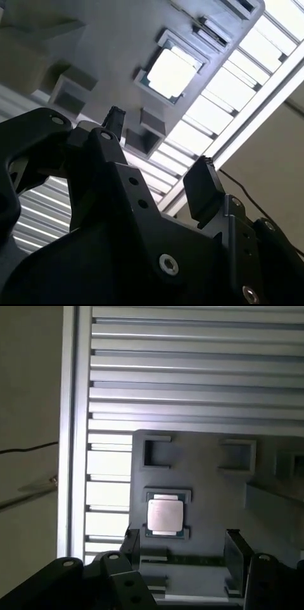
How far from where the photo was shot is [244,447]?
289 mm

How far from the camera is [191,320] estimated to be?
31.2cm

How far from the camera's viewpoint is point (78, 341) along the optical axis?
0.322 m

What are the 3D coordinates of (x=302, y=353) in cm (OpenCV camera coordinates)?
(18.8, -13.0, 30.3)

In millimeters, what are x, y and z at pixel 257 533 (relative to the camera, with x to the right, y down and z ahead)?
(133, 95, 306)

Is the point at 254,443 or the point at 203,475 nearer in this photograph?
the point at 254,443

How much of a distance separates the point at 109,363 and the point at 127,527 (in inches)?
8.22

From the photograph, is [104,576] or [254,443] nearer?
[104,576]

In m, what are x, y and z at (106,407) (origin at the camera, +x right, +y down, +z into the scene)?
(-0.058, -0.065, 0.321)

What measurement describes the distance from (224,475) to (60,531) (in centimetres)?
22.1

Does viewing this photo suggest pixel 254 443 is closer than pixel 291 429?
Yes

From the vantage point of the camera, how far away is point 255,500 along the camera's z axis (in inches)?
10.75

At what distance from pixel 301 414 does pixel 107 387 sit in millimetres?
247

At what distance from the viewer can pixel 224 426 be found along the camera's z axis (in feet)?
1.021

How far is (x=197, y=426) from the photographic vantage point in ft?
1.026

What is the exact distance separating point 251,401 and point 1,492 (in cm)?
121.8

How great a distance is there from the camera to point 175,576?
312mm

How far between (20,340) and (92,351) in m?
1.064

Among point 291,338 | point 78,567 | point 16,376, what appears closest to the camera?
point 78,567

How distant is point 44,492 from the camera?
725 millimetres

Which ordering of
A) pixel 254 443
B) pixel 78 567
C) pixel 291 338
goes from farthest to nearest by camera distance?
pixel 291 338
pixel 254 443
pixel 78 567

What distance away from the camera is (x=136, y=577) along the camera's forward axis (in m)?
0.093

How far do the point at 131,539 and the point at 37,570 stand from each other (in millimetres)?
1264
